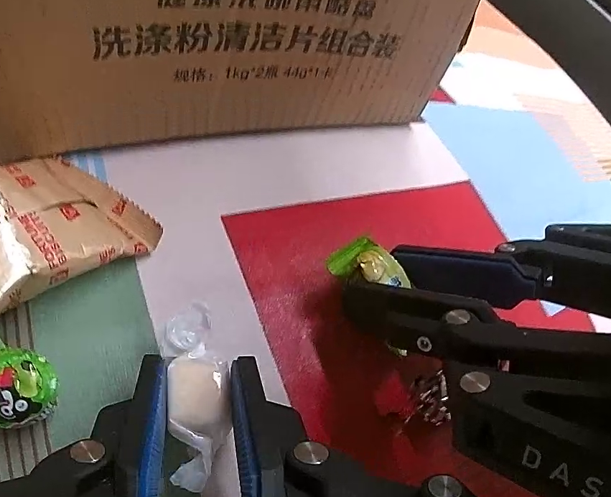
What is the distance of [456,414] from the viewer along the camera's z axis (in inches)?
3.53

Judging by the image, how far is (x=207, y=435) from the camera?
11.2cm

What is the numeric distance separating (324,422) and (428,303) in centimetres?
5.3

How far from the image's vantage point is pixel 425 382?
0.473ft

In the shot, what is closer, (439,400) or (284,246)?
(439,400)

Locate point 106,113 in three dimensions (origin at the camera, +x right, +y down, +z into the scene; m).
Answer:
(-0.076, -0.054, 0.154)

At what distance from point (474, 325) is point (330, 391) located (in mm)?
60

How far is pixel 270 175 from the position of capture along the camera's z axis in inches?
7.70

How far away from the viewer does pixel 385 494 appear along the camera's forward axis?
0.236 feet

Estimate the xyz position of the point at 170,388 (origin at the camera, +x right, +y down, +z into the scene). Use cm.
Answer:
(-3.7, 4.0, 11.5)

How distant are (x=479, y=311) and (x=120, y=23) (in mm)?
144

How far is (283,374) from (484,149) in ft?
0.687

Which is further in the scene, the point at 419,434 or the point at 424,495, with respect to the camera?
the point at 419,434

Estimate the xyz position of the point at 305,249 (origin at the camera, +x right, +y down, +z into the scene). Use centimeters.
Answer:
(0.0, 0.0, 17.9)

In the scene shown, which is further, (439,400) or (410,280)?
(410,280)

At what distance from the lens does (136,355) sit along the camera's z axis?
0.436 ft

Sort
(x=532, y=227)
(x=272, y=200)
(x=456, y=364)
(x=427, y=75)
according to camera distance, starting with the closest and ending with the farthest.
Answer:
(x=456, y=364), (x=272, y=200), (x=427, y=75), (x=532, y=227)

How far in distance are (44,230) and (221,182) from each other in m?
0.085

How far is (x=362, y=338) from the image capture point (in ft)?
0.540

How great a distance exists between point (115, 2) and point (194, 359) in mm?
117

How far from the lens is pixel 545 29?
0.575 metres

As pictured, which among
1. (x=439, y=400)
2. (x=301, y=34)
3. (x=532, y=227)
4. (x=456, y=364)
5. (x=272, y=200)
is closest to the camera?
(x=456, y=364)

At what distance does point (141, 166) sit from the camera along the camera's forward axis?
176 mm
